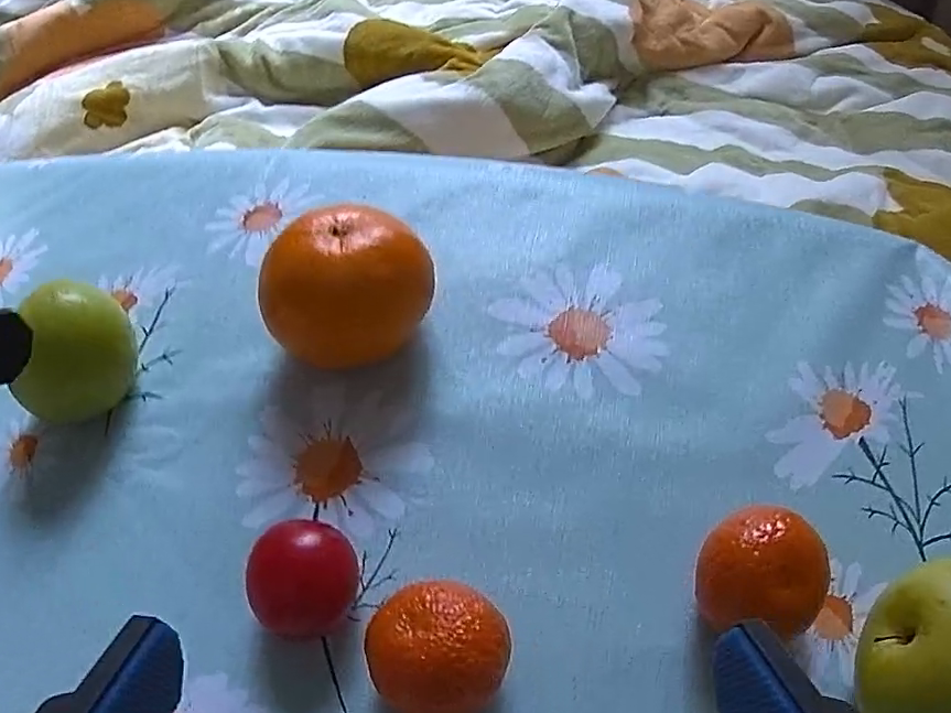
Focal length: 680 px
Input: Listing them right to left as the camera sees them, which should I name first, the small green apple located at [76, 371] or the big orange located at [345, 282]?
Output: the big orange
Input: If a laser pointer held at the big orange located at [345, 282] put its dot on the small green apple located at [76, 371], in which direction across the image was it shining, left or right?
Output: left
